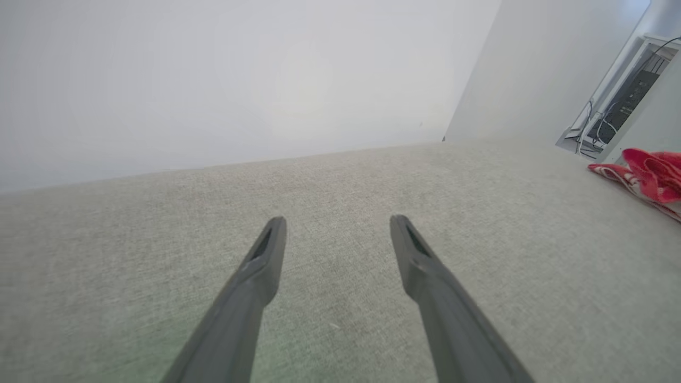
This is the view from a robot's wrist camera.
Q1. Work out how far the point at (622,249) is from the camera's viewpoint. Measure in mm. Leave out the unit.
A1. 194

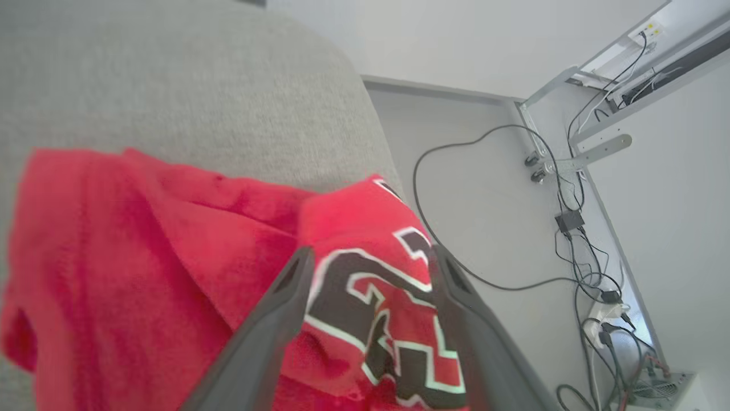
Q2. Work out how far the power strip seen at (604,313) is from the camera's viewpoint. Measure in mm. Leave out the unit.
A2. 869

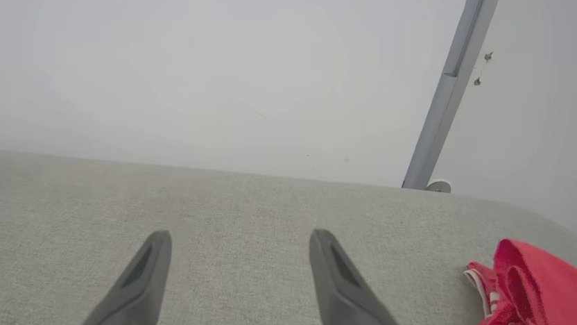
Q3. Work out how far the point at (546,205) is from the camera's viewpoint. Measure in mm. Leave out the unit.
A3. 737

